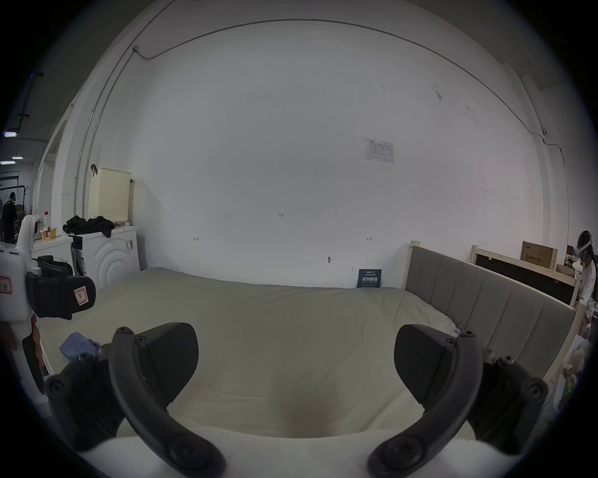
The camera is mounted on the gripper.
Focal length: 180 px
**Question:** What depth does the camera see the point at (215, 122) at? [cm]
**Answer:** That's 105.4 centimetres.

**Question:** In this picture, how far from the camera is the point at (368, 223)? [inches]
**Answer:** Roughly 44.4 inches.

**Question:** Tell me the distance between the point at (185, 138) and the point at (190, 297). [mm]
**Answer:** approx 1192 millimetres

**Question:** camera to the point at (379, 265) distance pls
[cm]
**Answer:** Approximately 116.3 centimetres.

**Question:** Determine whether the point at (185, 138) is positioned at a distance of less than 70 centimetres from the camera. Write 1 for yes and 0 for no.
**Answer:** 0

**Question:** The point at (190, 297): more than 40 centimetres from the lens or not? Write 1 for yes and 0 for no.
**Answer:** 1

